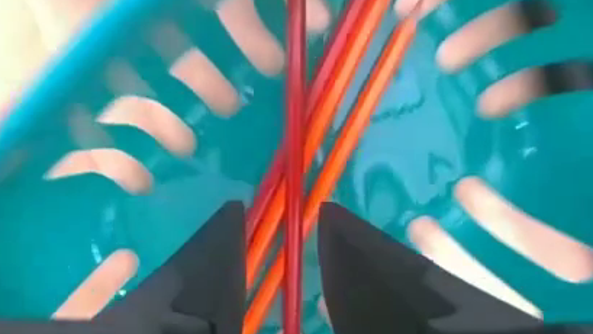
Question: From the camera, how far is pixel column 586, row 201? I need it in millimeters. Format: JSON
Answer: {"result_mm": 204}

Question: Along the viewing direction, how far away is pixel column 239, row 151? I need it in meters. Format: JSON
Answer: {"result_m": 0.195}

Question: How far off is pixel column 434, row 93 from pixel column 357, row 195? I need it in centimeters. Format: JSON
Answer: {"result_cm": 5.2}

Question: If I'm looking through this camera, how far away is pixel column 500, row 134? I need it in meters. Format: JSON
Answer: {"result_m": 0.207}

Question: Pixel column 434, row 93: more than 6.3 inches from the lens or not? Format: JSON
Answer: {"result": true}

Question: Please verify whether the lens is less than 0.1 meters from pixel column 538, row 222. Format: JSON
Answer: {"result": false}

